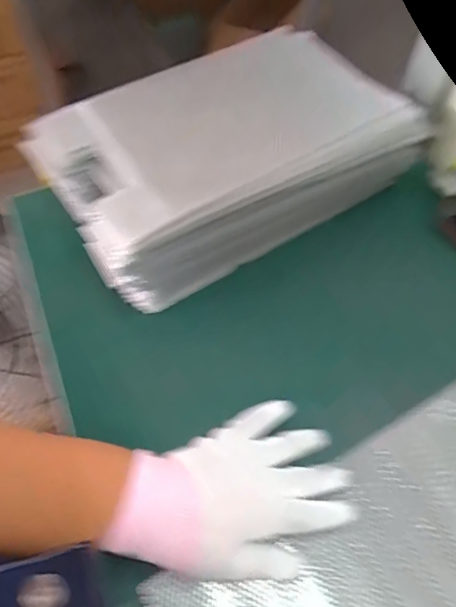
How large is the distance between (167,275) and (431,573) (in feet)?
1.03

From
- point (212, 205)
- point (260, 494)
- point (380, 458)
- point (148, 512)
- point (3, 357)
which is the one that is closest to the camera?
point (148, 512)

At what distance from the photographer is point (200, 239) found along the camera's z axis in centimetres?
43.2

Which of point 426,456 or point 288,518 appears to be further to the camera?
point 426,456

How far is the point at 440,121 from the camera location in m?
0.52

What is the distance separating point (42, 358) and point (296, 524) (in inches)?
21.24

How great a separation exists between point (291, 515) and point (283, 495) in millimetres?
14

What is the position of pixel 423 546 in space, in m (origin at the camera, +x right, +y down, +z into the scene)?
(0.142, 0.177, 0.343)

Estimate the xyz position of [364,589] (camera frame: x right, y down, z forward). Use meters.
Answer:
(0.094, 0.198, 0.326)

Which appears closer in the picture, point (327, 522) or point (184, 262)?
point (327, 522)

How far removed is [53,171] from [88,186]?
0.04 metres

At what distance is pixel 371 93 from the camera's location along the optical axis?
552mm

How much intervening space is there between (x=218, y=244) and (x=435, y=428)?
24.9 cm

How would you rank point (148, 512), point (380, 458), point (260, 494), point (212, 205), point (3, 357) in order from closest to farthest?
point (148, 512)
point (260, 494)
point (380, 458)
point (212, 205)
point (3, 357)

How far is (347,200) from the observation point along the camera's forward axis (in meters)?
0.53

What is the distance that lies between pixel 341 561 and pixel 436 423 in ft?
0.44

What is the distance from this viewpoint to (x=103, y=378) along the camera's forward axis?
80.6 centimetres

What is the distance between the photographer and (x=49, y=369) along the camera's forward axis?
0.76 meters

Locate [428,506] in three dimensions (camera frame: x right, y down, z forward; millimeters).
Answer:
(152, 154, 357)

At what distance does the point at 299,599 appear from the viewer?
32.2 cm

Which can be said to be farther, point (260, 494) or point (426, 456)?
point (426, 456)

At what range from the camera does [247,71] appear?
1.873 feet

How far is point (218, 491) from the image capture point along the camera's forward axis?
1.036 ft
